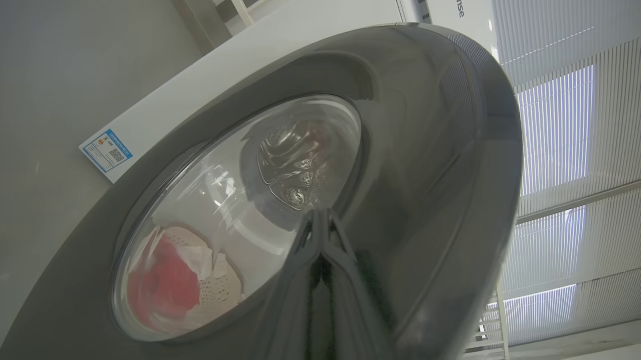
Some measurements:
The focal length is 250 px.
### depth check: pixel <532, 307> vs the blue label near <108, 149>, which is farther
pixel <532, 307>

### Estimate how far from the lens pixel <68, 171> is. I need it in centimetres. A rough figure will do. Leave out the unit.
49

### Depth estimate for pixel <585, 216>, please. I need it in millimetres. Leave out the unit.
1565

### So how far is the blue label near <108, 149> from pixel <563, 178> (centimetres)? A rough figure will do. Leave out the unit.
221

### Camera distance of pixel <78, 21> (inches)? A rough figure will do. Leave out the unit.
23

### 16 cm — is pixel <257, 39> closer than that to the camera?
no

